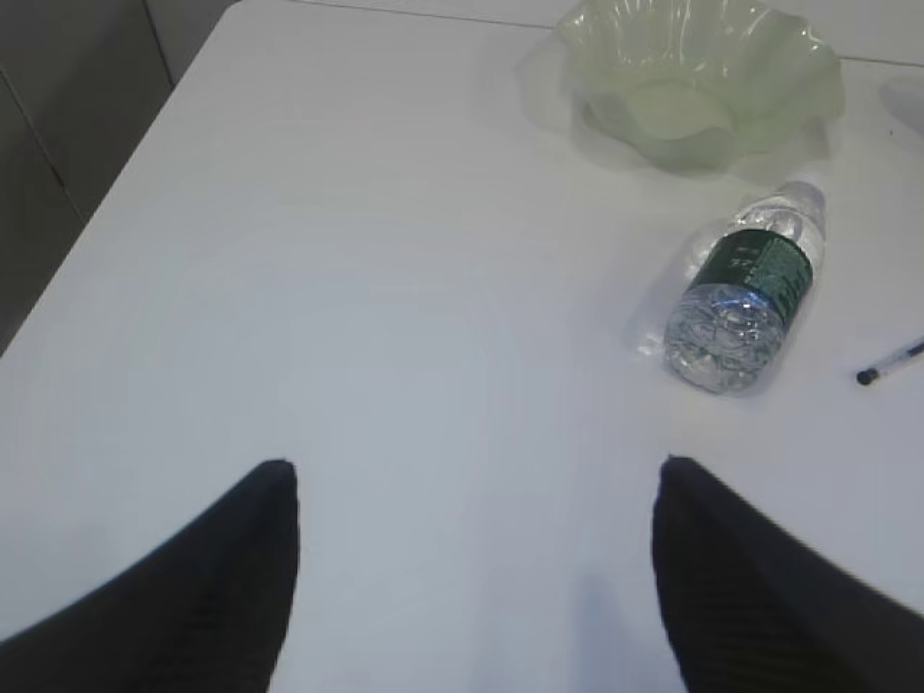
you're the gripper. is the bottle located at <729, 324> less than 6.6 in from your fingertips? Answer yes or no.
No.

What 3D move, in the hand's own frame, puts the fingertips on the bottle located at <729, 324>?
5.3 in to the right; 2.4 in down; 9.8 in forward.

